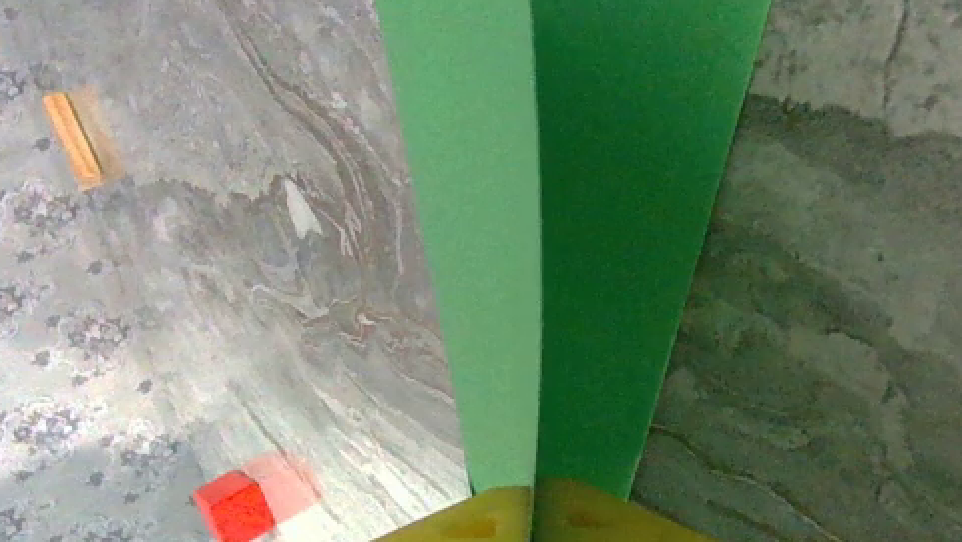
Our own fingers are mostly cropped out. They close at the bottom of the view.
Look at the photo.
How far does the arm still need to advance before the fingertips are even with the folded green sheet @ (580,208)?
Approximately 3.1 centimetres.
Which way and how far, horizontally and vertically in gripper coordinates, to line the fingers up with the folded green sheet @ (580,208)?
Right by 0.7 centimetres, up by 2.8 centimetres.
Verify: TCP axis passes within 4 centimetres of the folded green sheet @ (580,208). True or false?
True
